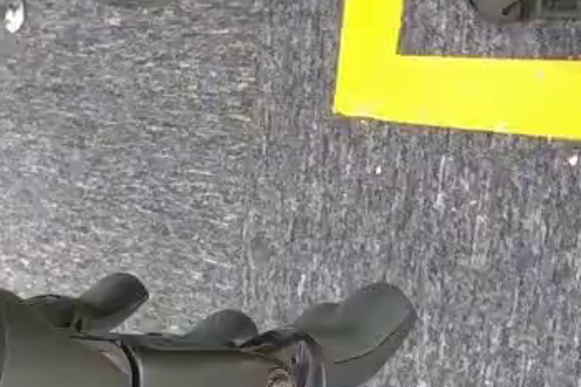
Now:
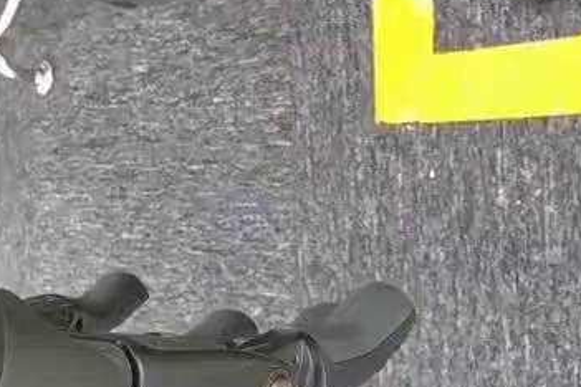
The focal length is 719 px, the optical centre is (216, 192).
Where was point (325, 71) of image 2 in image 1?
[291, 54]
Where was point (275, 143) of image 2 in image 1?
[235, 116]
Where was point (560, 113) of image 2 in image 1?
[504, 130]
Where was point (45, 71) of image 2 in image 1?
[17, 9]
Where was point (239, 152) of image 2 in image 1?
[198, 120]
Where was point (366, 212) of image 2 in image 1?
[312, 196]
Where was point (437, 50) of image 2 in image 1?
[400, 51]
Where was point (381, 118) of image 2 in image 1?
[338, 108]
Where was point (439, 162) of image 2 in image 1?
[386, 160]
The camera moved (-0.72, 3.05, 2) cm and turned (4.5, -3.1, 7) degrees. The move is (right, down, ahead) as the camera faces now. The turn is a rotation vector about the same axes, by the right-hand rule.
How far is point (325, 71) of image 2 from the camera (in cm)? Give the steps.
Match in image 1: (291, 54)
Lens distortion: small
Corrected for the turn = (291, 54) rotated by (-4.5, 3.1, -7) degrees = (315, 101)
Disparity in y = 101 - 71 = 30 px
Pixels from centre = 101 - 192 = -91 px
Depth = (focal length * move down - pixels from centre * move ahead) / disparity = (719 * 3.05 - (-91) * 2) / 30 = (2192.95 - (-182)) / 30 = 2374.95 / 30 = 79.2 cm
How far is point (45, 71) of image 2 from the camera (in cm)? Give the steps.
Match in image 1: (17, 9)
Lens distortion: small
Corrected for the turn = (17, 9) rotated by (-4.5, 3.1, -7) degrees = (44, 92)
Disparity in y = 92 - 71 = 21 px
Pixels from centre = 92 - 192 = -100 px
Depth = (focal length * move down - pixels from centre * move ahead) / disparity = (719 * 3.05 - (-100) * 2) / 21 = (2192.95 - (-200)) / 21 = 2392.95 / 21 = 113.9 cm
